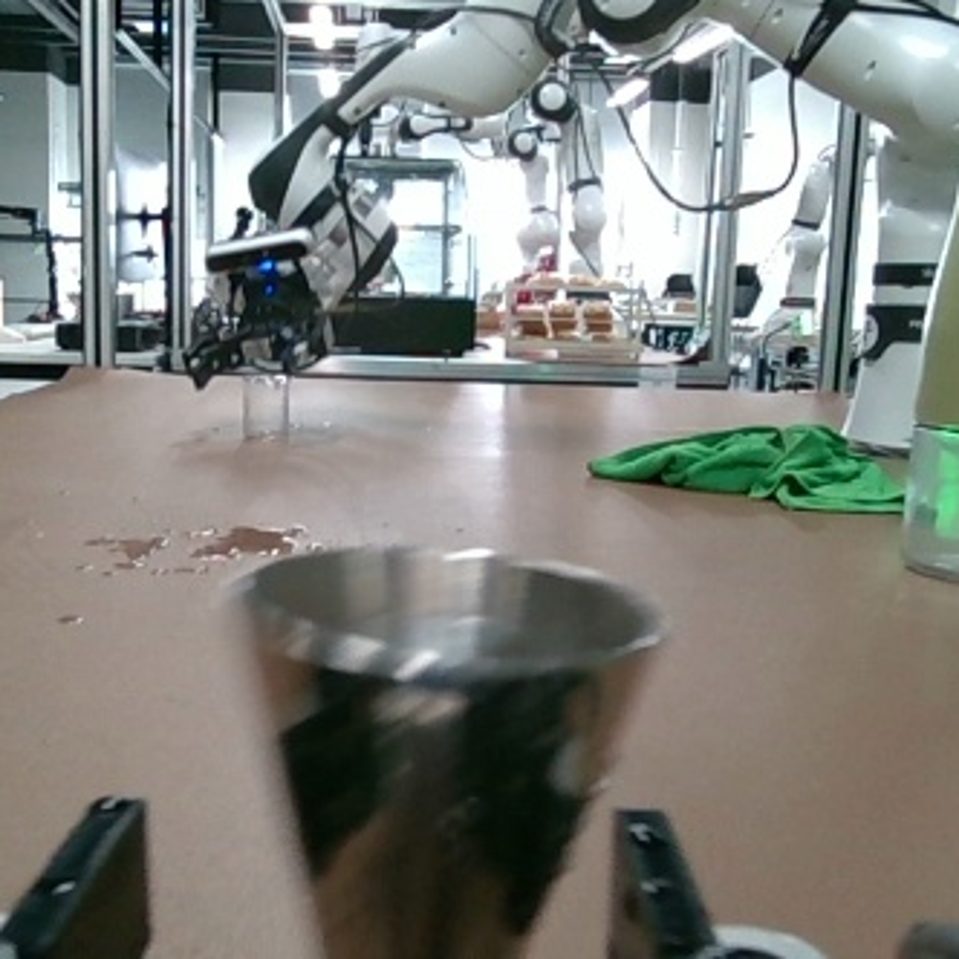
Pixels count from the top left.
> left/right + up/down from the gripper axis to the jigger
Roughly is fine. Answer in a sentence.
For the TCP to aim directly at the jigger, the required in-plane correction is 11 millimeters to the right and 43 millimeters up.
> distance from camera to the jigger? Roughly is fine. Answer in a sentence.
The distance from the camera to the jigger is 117 millimeters.
